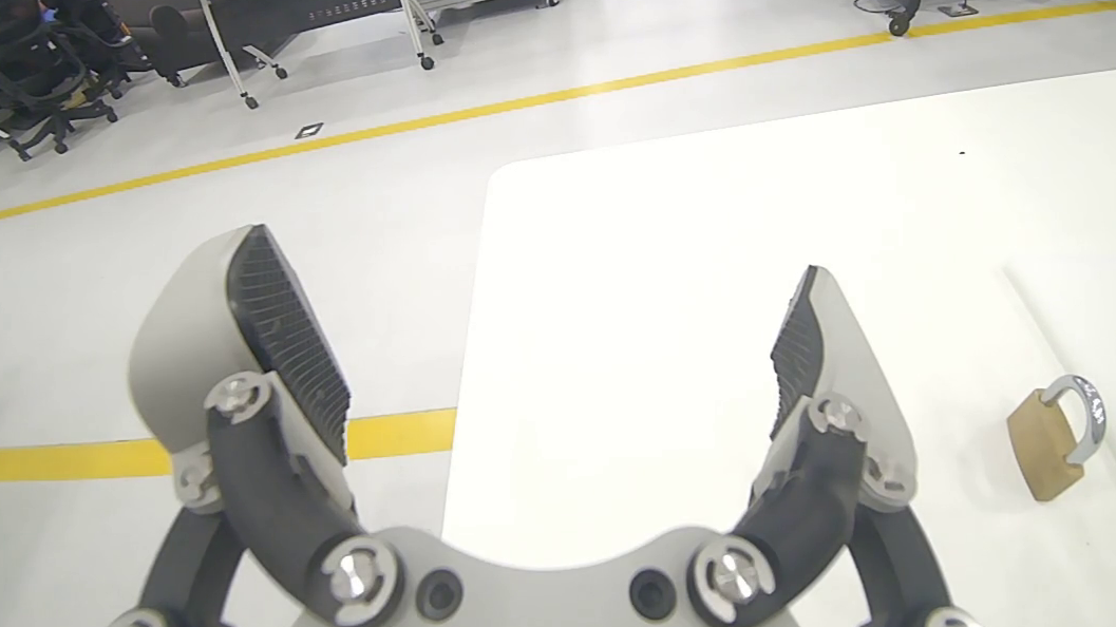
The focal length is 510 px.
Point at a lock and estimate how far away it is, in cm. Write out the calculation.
Location: (1047, 451)
Edges: (1037, 389), (1082, 476)
Span in the image = sqrt((1082 - 1037)**2 + (476 - 389)**2) = 98 px
Actual span ~ 4.3 cm
Distance from the camera = focal length * actual span / span in the image = 510 * 4.3 / 98 = 22.4 cm
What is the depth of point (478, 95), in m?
2.10
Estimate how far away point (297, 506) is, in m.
0.07
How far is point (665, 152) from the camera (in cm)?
50.0
